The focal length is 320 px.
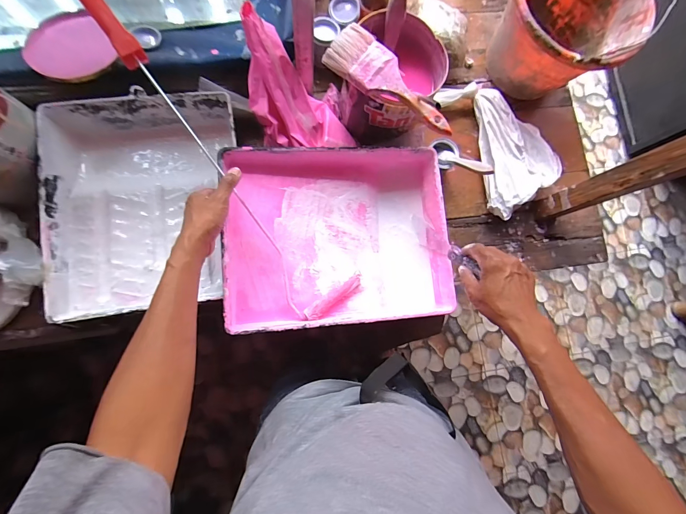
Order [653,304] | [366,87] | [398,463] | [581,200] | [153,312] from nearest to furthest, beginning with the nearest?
1. [398,463]
2. [153,312]
3. [366,87]
4. [581,200]
5. [653,304]

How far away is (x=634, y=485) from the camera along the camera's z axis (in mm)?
278

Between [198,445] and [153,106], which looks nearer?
[153,106]

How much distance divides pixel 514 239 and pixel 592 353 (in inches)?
46.61

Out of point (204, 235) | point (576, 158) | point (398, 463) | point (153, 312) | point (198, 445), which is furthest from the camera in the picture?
point (198, 445)

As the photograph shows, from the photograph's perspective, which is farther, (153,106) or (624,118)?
(624,118)

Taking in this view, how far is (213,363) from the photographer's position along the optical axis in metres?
1.259

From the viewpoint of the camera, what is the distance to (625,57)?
1.669ft

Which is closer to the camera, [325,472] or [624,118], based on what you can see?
[325,472]

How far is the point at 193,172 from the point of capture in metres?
0.568

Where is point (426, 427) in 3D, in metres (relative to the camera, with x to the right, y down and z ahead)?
(0.090, 0.184, 0.341)

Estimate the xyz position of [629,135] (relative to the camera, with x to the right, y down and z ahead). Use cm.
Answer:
(135.8, -57.7, 149.9)

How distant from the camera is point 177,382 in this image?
306 millimetres

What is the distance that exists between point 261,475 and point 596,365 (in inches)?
63.94

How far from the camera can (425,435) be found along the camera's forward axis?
32.5 centimetres

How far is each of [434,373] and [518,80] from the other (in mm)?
1086

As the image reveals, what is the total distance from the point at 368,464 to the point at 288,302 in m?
0.258

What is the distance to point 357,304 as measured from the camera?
1.723ft

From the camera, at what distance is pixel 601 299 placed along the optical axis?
1.449 meters

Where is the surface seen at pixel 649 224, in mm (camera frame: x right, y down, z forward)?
(1470, -158, 1515)

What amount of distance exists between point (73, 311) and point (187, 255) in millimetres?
284

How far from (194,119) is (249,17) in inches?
7.73

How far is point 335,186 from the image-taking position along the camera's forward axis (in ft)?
1.787
